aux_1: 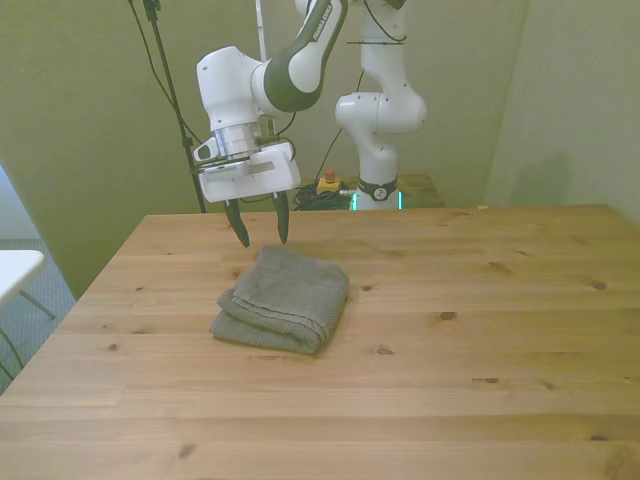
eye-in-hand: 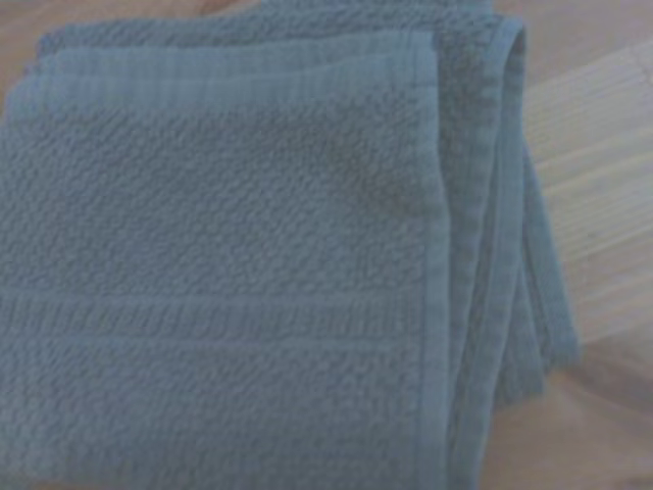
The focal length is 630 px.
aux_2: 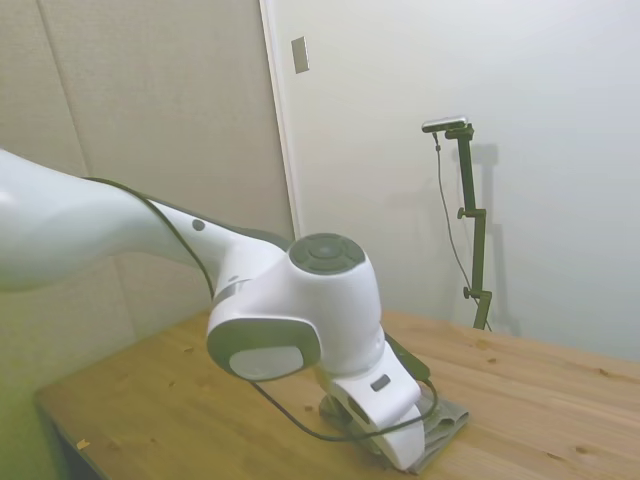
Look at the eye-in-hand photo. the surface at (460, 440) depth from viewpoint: 192 mm
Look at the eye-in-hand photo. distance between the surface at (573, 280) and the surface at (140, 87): 165 mm
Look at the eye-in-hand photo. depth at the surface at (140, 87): 226 mm
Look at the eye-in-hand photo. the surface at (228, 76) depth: 221 mm
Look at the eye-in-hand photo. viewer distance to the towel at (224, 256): 207 mm
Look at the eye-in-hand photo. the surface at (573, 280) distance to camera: 214 mm
